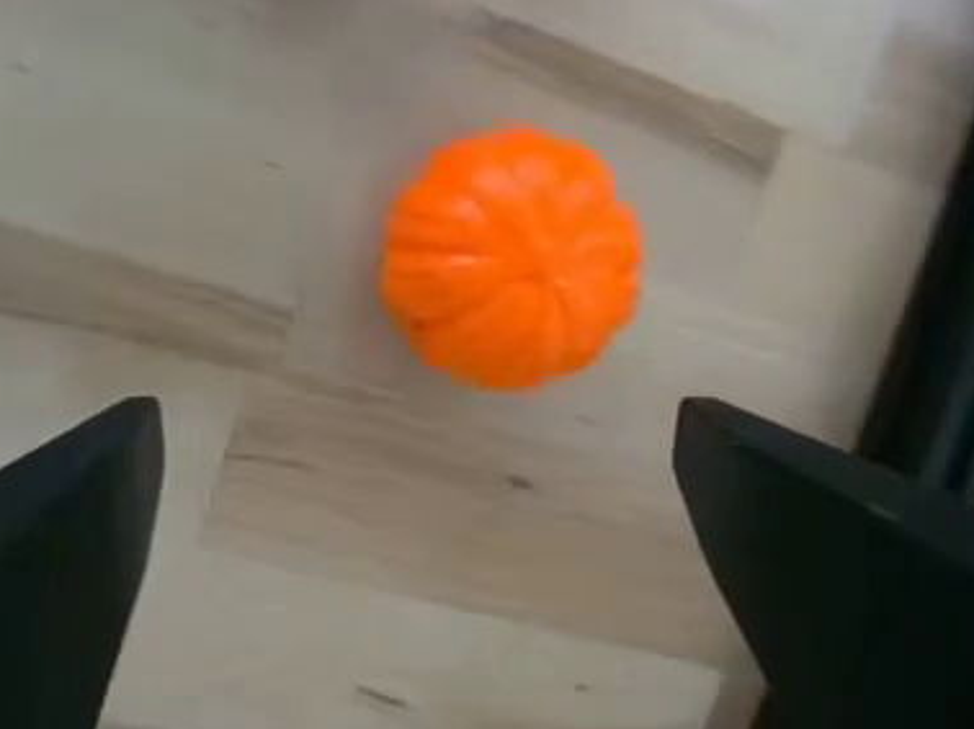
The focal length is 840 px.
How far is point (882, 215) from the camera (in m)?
0.21
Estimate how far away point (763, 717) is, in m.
0.22
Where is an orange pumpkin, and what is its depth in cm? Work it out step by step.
Location: (514, 238)
Endpoints: (386, 303), (631, 215)
Size in pixels = sqrt((631 - 386)^2 + (303 - 215)^2) = 260 px
Actual size ≈ 5.0 cm
Distance from the camera = focal length * actual size / size in pixels = 840 * 5.0 / 260 = 16.2 cm
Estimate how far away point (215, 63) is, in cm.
17.5
